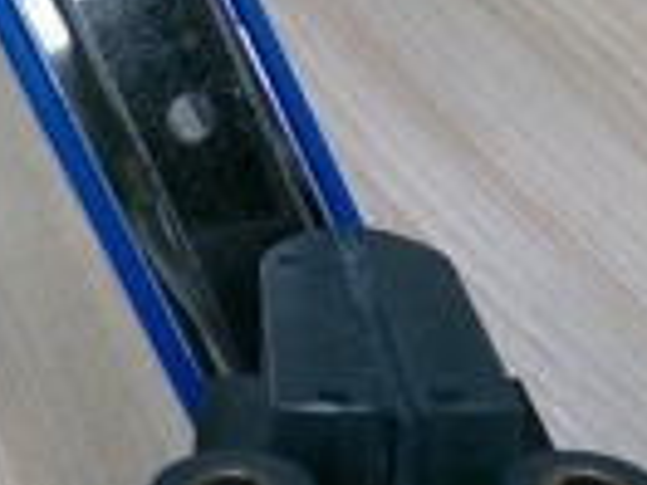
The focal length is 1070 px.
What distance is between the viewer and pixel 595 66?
0.224 m

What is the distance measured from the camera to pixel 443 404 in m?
0.074

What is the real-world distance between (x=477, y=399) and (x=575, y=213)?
0.133 meters

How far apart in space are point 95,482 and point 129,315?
1.31 inches

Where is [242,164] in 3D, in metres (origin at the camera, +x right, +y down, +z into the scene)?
(-0.008, -0.008, 0.104)

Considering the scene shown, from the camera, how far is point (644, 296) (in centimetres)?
18.8

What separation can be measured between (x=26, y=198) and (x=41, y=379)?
0.045 m

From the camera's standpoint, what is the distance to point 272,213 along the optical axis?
0.340 feet

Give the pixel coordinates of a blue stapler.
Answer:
[169,124]

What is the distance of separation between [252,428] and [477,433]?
0.017 m

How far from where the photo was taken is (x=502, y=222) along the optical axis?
0.656 feet

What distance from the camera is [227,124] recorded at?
10.4cm

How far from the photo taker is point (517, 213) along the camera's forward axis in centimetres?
20.1

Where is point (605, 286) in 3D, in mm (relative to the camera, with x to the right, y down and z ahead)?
(49, 8, 189)

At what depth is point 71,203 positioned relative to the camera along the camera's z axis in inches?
8.37
